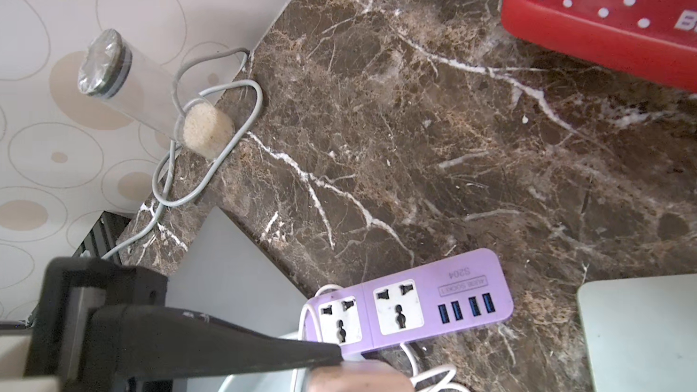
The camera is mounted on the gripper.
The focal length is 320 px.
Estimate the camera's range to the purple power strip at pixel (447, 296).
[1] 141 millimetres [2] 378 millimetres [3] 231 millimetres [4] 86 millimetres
[3] 231 millimetres
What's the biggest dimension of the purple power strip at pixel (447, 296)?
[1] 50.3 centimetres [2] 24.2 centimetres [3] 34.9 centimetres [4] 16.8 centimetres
[4] 16.8 centimetres
